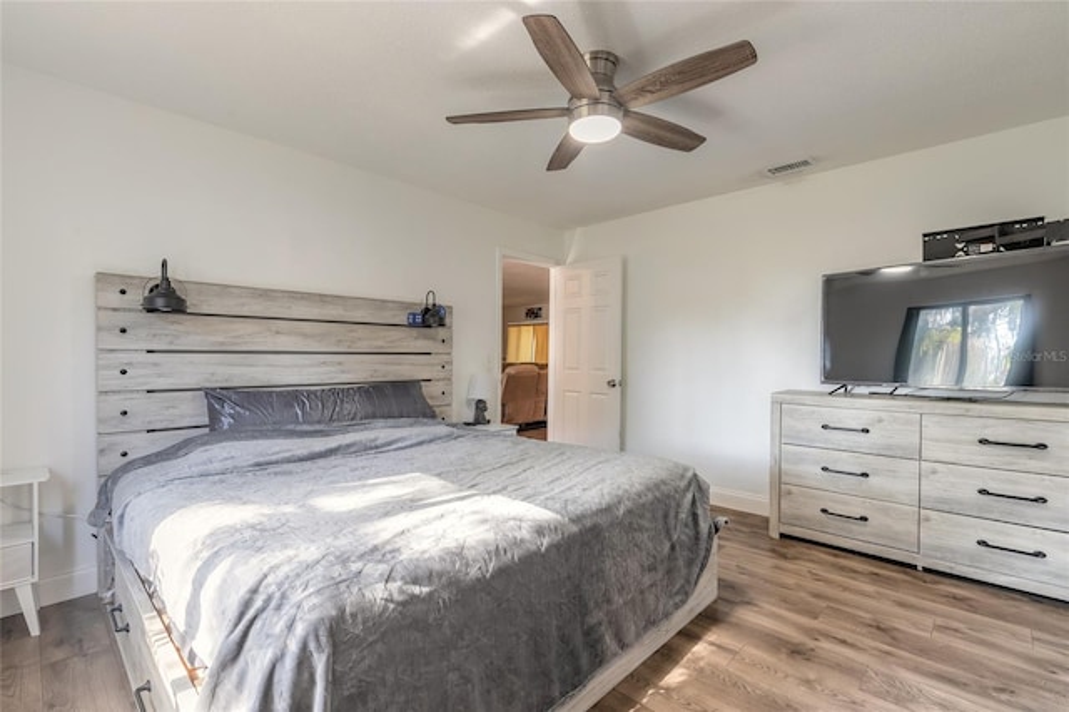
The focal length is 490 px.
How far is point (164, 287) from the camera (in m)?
2.42
